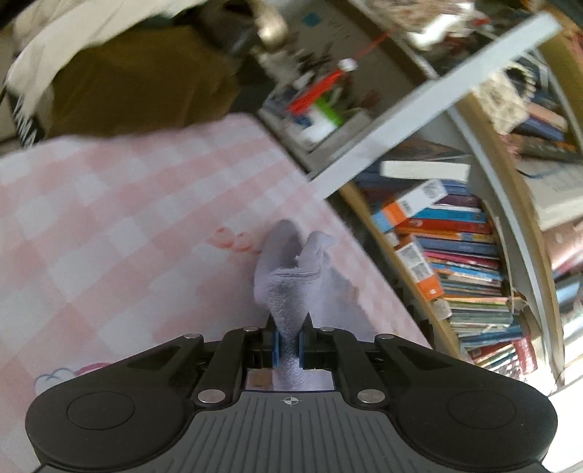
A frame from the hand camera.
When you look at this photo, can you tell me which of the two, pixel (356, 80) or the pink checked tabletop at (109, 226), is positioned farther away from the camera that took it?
Pixel (356, 80).
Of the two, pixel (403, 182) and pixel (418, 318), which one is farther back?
Pixel (418, 318).
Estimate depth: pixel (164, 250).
192 mm.
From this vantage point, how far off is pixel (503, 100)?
300 mm.
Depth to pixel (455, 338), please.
582 mm.
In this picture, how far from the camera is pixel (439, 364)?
69 mm.
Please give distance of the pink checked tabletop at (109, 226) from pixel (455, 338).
731 mm.
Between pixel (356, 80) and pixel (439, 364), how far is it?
722 mm.
